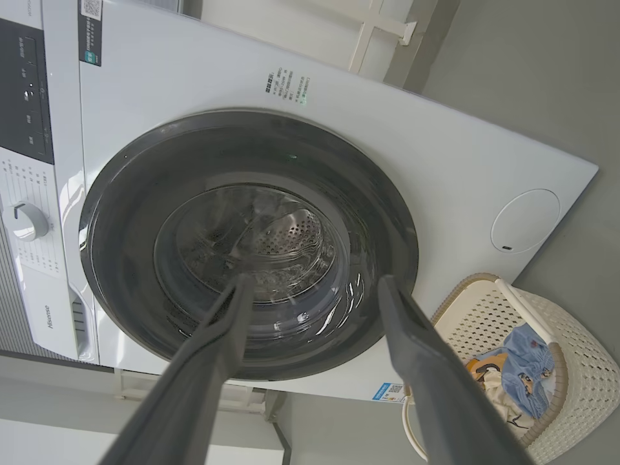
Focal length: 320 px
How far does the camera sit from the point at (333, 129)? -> Around 388 millimeters
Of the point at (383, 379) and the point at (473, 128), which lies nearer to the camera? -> The point at (473, 128)
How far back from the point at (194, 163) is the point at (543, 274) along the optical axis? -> Around 159 millimeters
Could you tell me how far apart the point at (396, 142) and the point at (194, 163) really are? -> Around 245 millimeters
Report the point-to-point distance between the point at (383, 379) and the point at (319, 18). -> Around 1130 millimeters
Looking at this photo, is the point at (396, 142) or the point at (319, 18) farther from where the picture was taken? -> The point at (319, 18)
